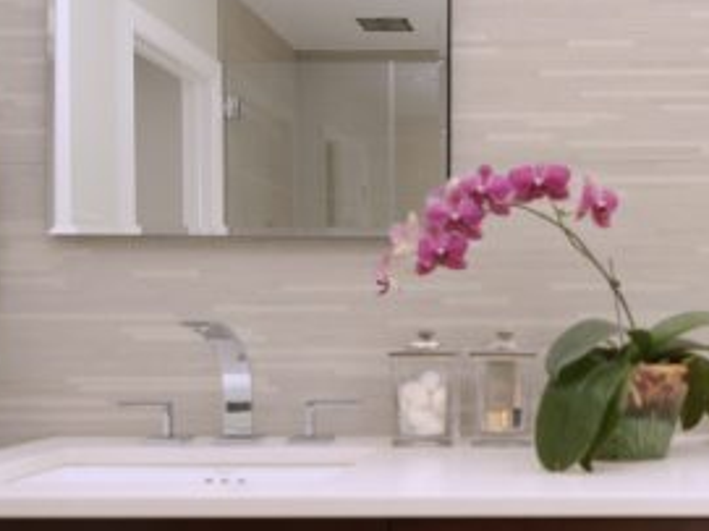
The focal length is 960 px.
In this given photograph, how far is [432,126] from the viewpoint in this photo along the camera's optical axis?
1668mm

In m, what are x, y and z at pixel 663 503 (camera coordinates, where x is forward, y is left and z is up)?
(1.06, -0.35, -0.28)

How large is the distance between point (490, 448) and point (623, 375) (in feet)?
1.07

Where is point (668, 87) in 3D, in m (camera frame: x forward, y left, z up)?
(1.58, -0.53, 0.31)

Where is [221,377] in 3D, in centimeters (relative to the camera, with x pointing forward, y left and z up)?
(174, 21, -19)

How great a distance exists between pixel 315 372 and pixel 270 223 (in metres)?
0.26

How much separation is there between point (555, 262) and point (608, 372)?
14.9 inches

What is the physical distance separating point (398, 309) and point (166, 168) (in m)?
0.46

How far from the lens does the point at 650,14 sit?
1.59m

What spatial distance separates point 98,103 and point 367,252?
0.52 meters

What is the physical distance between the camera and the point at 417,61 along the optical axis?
168 cm

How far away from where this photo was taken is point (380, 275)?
1.53 meters

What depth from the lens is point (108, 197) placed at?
181 centimetres

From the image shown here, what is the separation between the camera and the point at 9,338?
185 cm

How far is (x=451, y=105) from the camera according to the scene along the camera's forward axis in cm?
167

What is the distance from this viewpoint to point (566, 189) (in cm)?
138

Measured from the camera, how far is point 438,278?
1.67 meters
